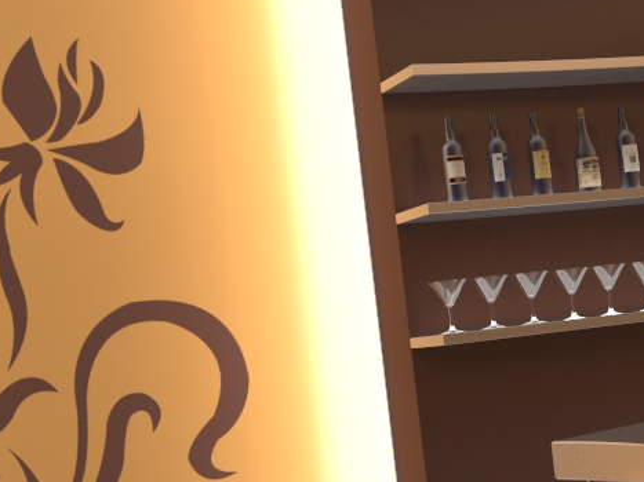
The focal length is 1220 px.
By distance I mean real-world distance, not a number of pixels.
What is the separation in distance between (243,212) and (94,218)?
0.59 meters

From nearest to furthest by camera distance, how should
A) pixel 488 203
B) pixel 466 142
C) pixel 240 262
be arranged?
pixel 488 203 → pixel 466 142 → pixel 240 262

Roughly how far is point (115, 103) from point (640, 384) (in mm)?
2157

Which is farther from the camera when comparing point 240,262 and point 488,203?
point 240,262

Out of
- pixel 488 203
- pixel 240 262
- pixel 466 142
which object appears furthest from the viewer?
pixel 240 262

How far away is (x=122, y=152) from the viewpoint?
450cm

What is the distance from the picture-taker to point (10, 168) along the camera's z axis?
14.1 ft

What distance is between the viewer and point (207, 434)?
14.8 feet

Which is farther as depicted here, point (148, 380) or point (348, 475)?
point (348, 475)

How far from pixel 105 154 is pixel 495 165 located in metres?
1.41

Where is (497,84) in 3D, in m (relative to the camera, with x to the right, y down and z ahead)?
(0.60, -0.54, 4.24)

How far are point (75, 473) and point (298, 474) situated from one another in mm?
883

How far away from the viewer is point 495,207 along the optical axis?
399 centimetres

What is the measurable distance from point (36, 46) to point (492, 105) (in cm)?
162

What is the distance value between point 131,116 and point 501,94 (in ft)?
4.40

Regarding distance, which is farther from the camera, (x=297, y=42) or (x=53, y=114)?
(x=297, y=42)

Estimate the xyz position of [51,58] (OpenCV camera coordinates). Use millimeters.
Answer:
(-957, -643, 4426)

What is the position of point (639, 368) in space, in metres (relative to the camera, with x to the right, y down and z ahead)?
(1.14, 0.46, 4.36)

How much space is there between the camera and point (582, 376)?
4.30 meters

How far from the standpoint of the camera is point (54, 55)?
4.43m

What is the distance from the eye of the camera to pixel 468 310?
419 centimetres

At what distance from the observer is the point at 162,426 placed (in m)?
4.43

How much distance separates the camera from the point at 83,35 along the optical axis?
4.50 metres
